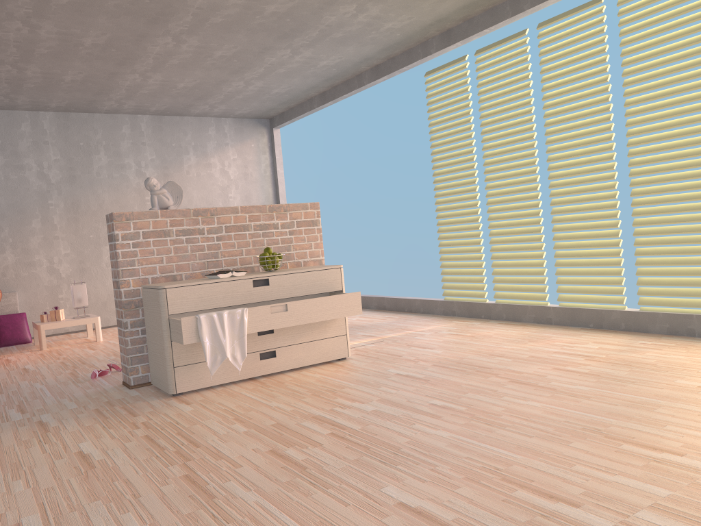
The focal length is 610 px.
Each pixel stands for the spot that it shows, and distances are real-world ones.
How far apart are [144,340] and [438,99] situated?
3279mm

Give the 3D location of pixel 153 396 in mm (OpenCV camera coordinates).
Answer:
(-1092, 743, 3369)

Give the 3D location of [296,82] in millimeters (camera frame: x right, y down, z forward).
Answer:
(-568, -1907, 6418)

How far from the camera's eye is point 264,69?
5.84 m

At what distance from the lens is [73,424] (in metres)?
2.94

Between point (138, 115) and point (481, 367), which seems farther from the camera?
point (138, 115)

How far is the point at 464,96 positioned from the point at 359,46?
105 cm

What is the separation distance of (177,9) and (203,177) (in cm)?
356

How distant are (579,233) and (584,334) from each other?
74 cm

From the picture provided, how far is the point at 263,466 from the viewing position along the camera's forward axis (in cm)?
216

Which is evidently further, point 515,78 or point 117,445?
point 515,78

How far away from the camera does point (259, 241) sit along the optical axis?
409cm

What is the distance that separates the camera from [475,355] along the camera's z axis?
12.2 ft

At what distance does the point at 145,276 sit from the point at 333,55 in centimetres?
296

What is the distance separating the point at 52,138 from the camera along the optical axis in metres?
6.72

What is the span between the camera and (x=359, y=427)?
2.50 m

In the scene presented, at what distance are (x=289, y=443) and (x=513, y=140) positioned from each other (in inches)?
128

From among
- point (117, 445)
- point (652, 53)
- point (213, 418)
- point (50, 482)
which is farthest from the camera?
point (652, 53)

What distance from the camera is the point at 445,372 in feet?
10.9

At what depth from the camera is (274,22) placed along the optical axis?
4628 mm

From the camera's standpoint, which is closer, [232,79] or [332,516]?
[332,516]

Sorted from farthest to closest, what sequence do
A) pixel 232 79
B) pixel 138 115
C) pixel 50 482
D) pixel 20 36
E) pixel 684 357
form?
pixel 138 115, pixel 232 79, pixel 20 36, pixel 684 357, pixel 50 482

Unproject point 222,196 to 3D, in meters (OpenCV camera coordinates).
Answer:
(-1.64, -0.85, 7.78)
